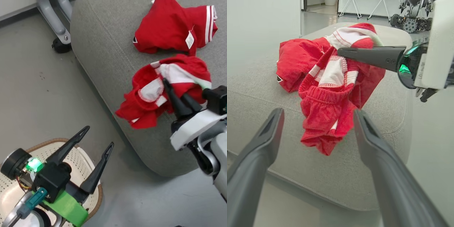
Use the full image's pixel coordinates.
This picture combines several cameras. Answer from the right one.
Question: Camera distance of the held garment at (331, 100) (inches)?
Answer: ~8 in

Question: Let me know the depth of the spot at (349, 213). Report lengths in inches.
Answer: ~22 in

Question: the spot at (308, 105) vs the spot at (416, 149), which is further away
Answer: The spot at (416, 149)

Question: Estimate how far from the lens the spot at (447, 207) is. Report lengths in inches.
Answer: ~24 in

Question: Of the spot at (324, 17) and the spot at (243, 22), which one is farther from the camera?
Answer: The spot at (324, 17)

